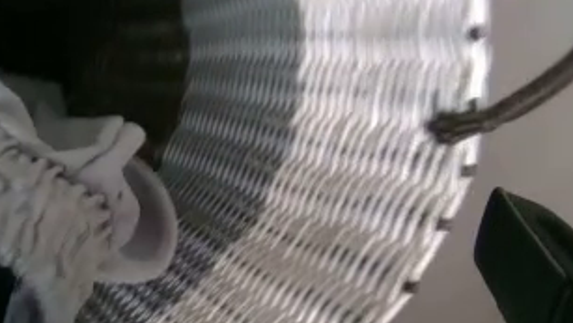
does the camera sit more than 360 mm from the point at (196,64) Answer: Yes
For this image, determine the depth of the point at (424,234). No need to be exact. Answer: 325 mm
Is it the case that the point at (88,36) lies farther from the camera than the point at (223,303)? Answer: Yes
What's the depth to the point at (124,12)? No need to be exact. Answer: 536 mm
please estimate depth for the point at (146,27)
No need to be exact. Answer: 532 mm
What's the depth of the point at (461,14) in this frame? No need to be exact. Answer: 311 mm
